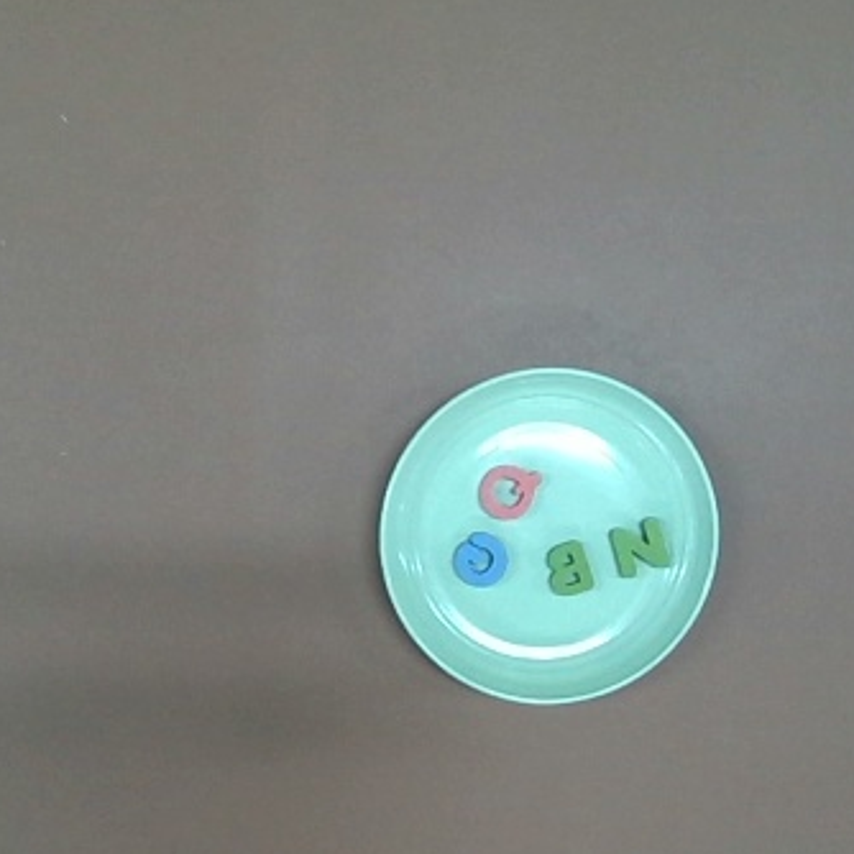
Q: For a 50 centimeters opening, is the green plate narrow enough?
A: yes
